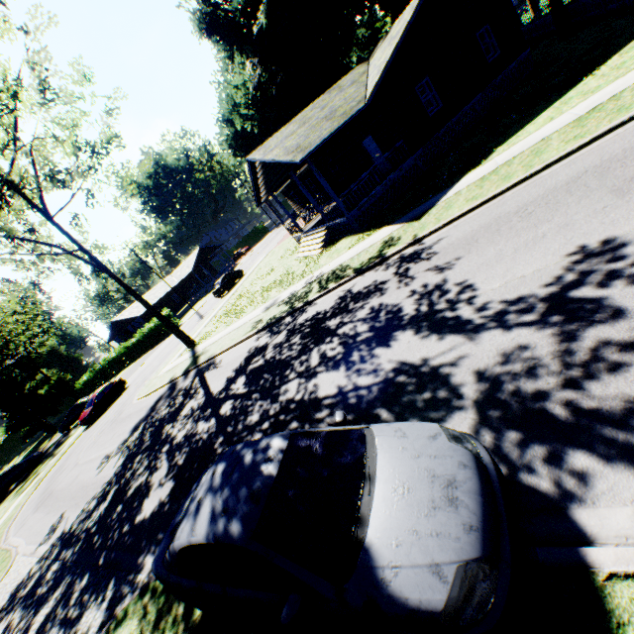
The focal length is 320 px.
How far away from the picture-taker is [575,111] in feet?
31.8

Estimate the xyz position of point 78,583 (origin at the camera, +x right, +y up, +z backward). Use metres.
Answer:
(-6.02, -6.75, -8.02)

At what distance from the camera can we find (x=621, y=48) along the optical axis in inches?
452

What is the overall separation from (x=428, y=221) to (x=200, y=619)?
11.3m

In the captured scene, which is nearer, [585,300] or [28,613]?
[585,300]

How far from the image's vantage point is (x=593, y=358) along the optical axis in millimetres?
3906

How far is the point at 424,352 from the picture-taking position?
6055 mm

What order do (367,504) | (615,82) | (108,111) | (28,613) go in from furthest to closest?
(108,111) > (615,82) > (28,613) > (367,504)

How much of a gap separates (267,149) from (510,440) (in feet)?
59.8

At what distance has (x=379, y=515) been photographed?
2.98 meters

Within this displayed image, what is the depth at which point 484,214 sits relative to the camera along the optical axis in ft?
28.6

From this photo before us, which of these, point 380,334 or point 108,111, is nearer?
point 380,334

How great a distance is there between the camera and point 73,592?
25.7ft

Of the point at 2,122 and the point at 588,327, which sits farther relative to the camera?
the point at 2,122

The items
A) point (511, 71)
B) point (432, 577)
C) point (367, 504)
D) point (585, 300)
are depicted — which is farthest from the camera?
point (511, 71)

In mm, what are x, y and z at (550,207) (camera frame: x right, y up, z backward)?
(5088, 2388, -6914)

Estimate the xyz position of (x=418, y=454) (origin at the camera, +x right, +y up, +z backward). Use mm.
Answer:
(1060, -1432, -3309)

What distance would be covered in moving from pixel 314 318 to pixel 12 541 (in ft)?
62.8

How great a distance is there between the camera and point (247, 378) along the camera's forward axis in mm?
11188

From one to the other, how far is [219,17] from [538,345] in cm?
4006

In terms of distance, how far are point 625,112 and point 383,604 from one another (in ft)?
36.8

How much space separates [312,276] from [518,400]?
12.2m

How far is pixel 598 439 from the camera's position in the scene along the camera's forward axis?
3.27m
